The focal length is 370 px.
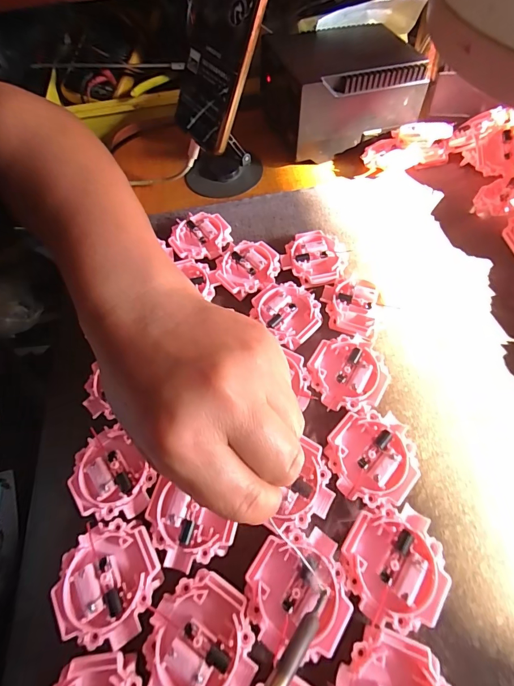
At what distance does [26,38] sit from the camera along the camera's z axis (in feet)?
1.689

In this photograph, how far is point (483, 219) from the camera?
324 millimetres

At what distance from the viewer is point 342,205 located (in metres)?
0.345

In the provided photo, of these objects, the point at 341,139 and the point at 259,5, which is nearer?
the point at 259,5

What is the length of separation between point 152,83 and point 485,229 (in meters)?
0.445

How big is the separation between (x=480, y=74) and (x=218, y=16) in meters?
0.294

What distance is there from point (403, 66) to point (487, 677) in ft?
1.425

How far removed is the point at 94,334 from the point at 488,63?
19.0 centimetres

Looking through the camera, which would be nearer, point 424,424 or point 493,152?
point 424,424

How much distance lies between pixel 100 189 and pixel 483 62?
217 millimetres

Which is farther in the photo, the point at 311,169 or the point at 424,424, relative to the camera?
the point at 311,169

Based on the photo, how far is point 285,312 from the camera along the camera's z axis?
0.934 ft

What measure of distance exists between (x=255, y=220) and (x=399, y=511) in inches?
10.10

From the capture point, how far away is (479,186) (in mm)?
333

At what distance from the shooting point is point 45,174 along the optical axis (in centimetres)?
21.9

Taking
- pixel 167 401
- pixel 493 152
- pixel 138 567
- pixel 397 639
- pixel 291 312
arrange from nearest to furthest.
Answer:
pixel 167 401 → pixel 397 639 → pixel 138 567 → pixel 291 312 → pixel 493 152

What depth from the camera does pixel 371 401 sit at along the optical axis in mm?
253

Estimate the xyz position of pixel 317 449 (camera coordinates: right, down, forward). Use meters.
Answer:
(0.038, 0.062, 0.243)

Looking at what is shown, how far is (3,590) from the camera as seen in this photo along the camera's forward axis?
11.03 inches

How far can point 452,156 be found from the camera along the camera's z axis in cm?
35.7

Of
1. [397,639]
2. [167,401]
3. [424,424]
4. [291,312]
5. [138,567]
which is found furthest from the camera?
[291,312]

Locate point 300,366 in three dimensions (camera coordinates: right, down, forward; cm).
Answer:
(3.1, 1.3, 26.7)

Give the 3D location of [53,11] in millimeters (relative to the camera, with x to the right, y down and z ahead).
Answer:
(-287, -468, 469)
